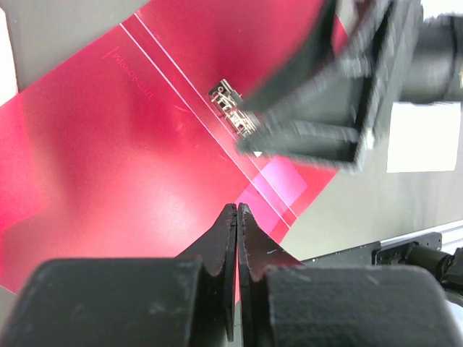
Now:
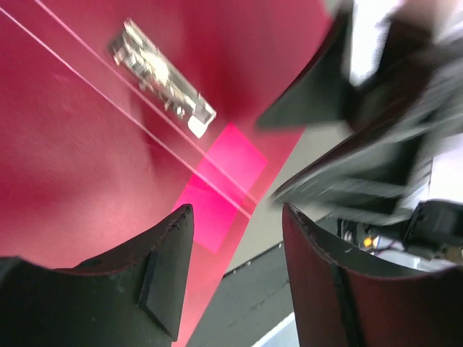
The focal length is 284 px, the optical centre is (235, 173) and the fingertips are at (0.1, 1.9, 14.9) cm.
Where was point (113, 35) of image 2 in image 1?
[212, 87]
